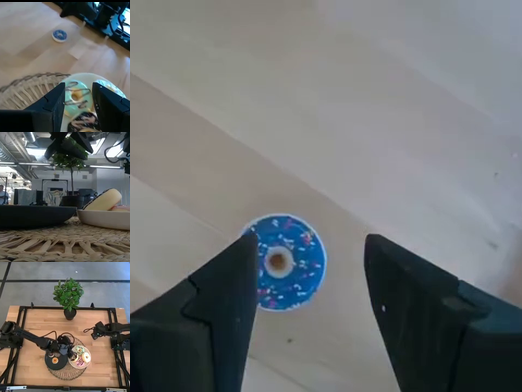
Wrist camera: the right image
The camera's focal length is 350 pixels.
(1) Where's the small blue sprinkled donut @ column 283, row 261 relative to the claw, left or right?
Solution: Left
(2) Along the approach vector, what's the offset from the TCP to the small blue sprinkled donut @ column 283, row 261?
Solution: 5.9cm
